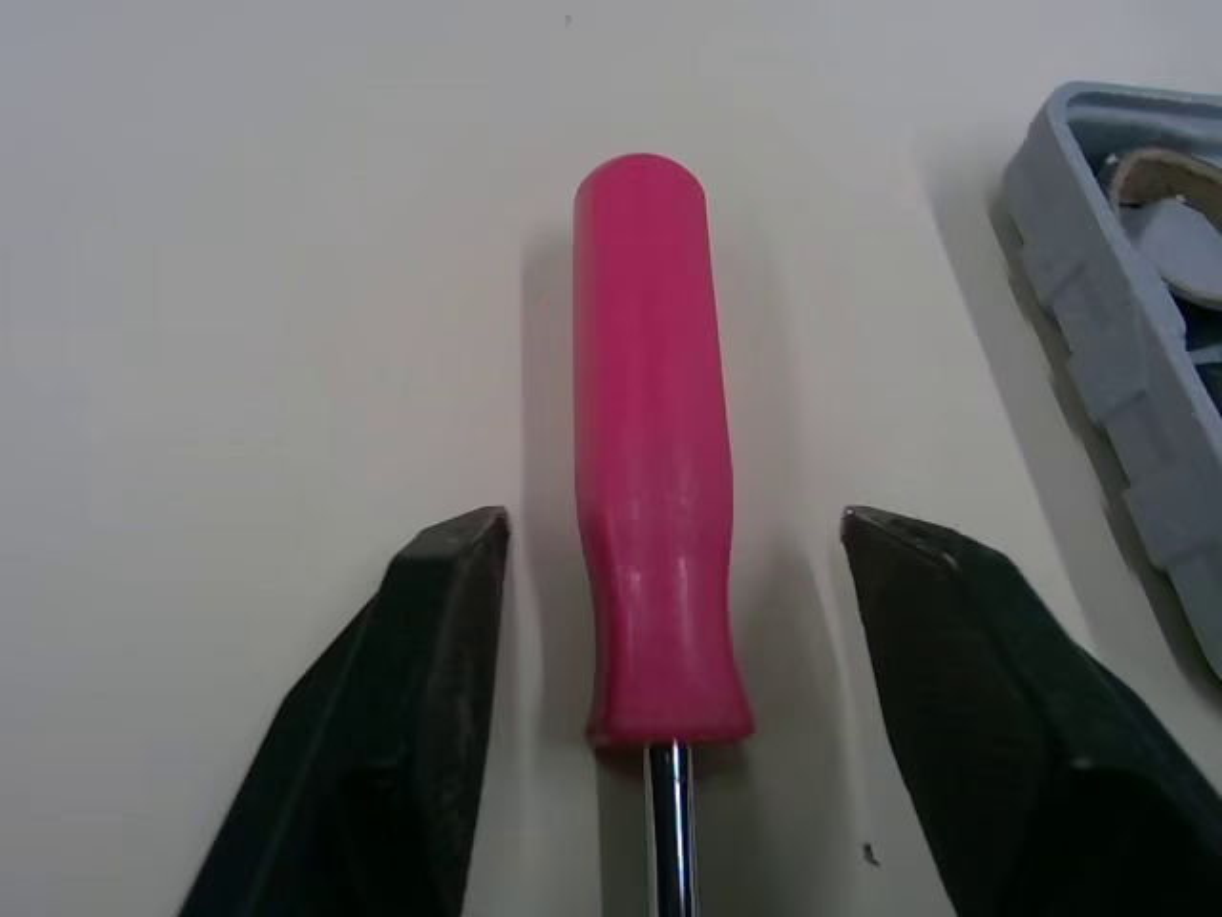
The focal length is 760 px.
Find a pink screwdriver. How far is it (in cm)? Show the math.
Pixel: (648, 440)
Edge pixels: (581, 539), (732, 531)
Size in pixels = sqrt((732 - 581)^2 + (539 - 531)^2) = 151 px
True size: about 1.9 cm
Distance = focal length * true size / size in pixels = 760 * 1.9 / 151 = 9.6 cm
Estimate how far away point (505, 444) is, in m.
0.110
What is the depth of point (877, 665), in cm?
9.7
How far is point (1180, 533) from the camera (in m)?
0.105
